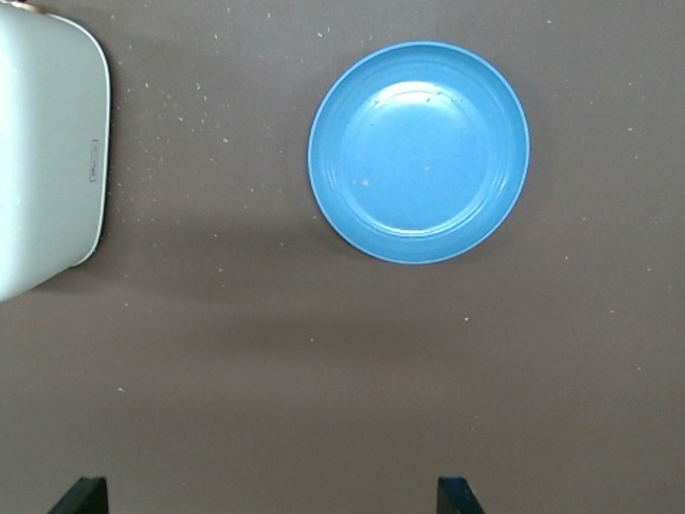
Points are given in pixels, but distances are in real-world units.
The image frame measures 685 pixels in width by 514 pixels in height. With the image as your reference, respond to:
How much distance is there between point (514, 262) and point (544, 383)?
0.14m

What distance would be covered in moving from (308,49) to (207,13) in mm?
95

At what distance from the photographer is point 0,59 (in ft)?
1.17

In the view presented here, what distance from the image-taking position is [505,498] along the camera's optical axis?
63.7 cm

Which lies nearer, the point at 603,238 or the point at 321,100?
the point at 321,100

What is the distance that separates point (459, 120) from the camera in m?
0.52

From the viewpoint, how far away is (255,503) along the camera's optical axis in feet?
2.08

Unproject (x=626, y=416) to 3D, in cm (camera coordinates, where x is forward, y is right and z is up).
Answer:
(61.2, 30.7, -17.3)

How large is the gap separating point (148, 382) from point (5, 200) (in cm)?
27.8

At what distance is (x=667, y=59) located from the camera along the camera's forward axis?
0.52m

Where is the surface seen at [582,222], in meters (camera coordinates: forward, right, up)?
(0.555, 0.232, 0.033)

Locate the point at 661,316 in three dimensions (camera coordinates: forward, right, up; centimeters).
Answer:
(58.2, 32.4, -6.1)

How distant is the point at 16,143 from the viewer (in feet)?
1.22

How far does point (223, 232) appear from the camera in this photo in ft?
1.80

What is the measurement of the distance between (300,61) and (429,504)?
1.640ft

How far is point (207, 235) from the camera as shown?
55.1cm

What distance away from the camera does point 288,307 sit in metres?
0.57

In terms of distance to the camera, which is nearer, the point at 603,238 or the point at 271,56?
the point at 271,56

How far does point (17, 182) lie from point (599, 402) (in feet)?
1.94

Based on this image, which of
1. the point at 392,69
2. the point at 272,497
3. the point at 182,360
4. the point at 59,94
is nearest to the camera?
the point at 59,94

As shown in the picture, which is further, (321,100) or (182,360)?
(182,360)

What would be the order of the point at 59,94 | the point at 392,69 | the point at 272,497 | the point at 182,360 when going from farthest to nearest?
the point at 272,497 > the point at 182,360 > the point at 392,69 > the point at 59,94

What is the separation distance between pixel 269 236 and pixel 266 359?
5.25 inches
